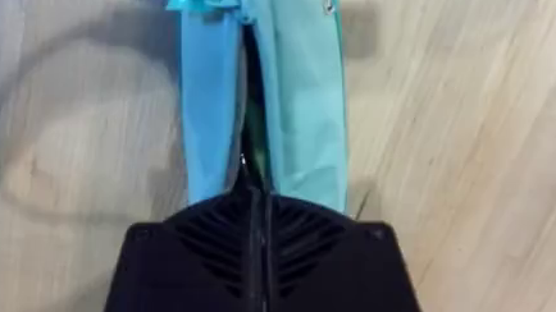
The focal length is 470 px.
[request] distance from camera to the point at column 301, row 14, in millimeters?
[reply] I'd estimate 206 mm.
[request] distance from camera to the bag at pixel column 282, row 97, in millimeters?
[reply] I'd estimate 217 mm.
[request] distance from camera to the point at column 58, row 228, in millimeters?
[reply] I'd estimate 296 mm.
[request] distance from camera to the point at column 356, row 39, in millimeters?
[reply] I'd estimate 286 mm.
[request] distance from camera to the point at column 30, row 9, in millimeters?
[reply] I'd estimate 255 mm.
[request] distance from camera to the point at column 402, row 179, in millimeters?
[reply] I'd estimate 320 mm.
